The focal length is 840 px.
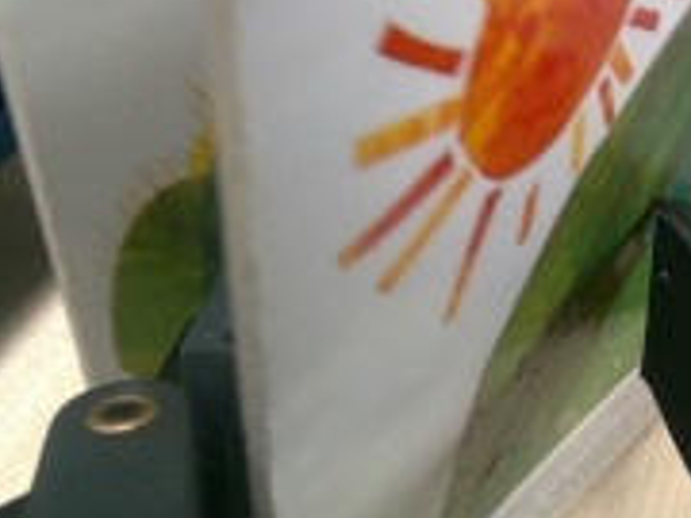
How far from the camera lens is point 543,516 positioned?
15.8 cm

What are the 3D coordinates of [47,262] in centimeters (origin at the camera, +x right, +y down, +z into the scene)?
(-5.7, 0.0, 16.5)

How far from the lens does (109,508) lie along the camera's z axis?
0.065 meters

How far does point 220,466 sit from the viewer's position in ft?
0.250

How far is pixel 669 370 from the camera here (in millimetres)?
88

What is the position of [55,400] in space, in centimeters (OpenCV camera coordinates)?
(-5.1, 2.5, 15.3)

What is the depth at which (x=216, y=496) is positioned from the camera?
7.6 centimetres

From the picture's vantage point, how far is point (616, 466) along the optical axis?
168 millimetres

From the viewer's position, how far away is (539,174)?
0.265ft

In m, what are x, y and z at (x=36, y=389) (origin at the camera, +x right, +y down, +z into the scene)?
(-0.054, 0.023, 0.153)

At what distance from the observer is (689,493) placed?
168 mm

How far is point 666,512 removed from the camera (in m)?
0.166
